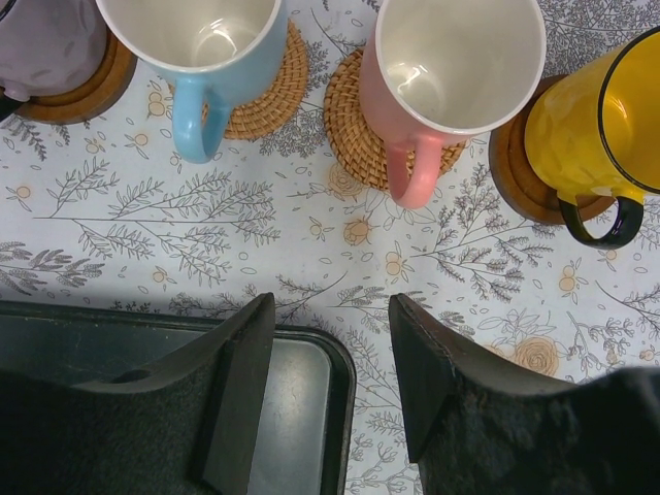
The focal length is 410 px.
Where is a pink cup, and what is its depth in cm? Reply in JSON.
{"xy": [452, 67], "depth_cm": 25.5}
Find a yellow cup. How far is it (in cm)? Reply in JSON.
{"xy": [592, 131], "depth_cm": 21.3}
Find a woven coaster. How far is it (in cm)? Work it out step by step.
Pixel: (255, 119)
Edges: (246, 140), (305, 46)
Apparent span = √((305 − 246)² + (140 − 46)²) = 111 px
True span ≈ 7.6 cm
Distance from the camera = focal length × true span ÷ apparent span = 410 × 7.6 ÷ 111 = 28.1 cm
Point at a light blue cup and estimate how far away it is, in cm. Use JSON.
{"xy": [217, 48], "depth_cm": 27.0}
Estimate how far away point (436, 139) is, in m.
0.198
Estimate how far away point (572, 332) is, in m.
0.315
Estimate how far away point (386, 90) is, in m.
0.188
